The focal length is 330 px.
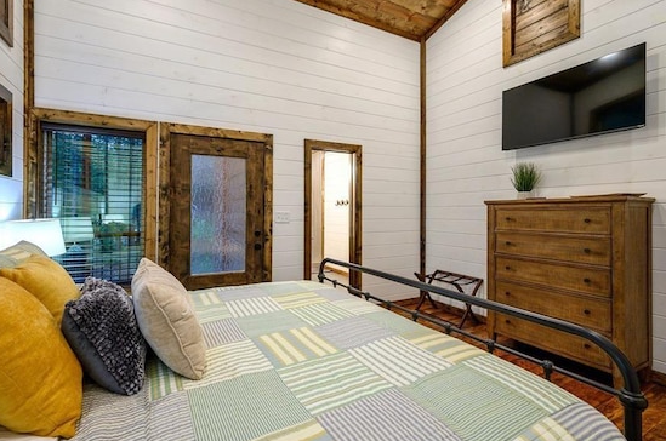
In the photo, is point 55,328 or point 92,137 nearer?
point 55,328

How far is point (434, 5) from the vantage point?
395 centimetres

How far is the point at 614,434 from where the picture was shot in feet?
3.14

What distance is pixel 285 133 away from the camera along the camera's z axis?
3.53 m

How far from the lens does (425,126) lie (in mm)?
4426

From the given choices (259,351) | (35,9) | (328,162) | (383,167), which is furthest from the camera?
(328,162)

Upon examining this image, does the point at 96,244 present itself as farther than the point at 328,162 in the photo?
No

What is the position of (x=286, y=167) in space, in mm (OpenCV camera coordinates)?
(-515, -579, 3540)

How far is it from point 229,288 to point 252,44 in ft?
8.43

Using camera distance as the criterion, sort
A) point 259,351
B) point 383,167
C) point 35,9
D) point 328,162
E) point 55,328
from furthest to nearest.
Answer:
point 328,162
point 383,167
point 35,9
point 259,351
point 55,328

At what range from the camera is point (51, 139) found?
2.60 meters

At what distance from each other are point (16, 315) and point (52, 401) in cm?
24

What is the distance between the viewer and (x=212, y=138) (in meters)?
3.15

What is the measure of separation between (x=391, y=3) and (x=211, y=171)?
2849 millimetres

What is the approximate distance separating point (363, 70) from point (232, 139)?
74.3 inches

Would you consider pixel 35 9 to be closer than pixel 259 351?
No

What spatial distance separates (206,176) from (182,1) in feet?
5.44

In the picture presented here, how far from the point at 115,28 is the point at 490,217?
12.3ft

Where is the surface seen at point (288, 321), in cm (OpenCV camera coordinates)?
(-23, 51, 163)

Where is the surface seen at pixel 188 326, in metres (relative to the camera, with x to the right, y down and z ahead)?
(-0.51, 0.37, 1.12)

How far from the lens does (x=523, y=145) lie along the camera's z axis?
3225 millimetres

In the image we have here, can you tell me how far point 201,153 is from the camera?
3103 millimetres

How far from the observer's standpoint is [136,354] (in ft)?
3.41
